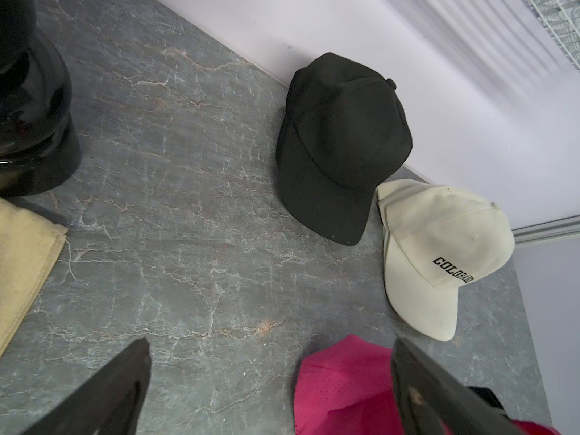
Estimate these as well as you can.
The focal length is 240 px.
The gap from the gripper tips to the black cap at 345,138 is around 27cm.
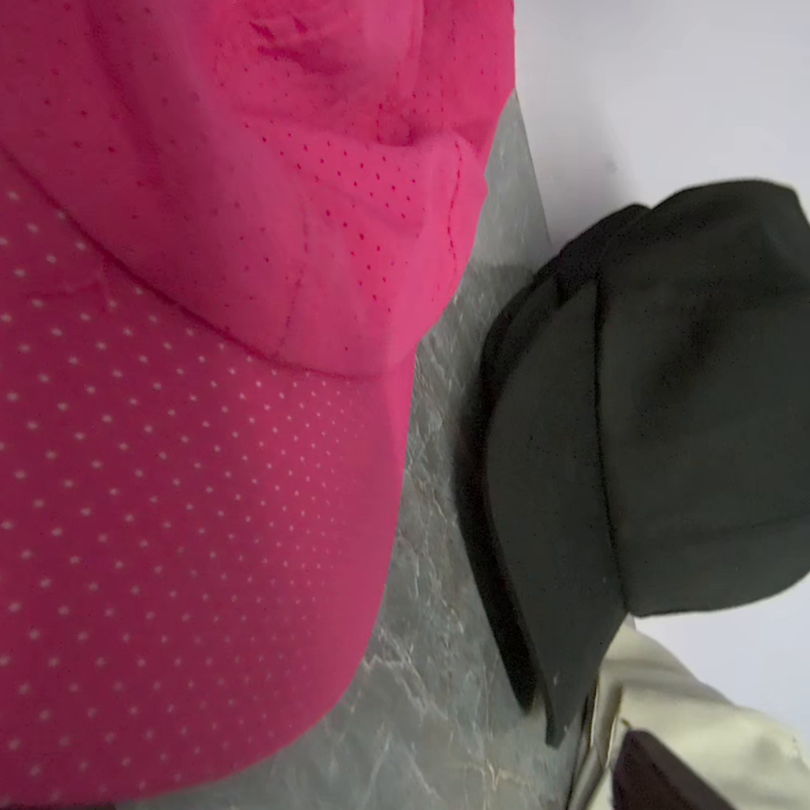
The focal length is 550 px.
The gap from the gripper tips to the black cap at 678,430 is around 19cm.
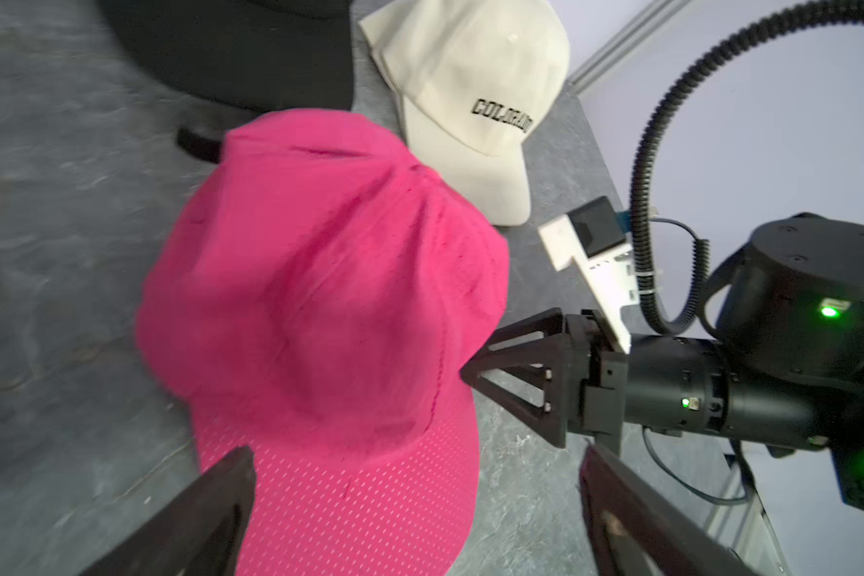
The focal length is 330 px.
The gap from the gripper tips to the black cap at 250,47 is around 27cm.
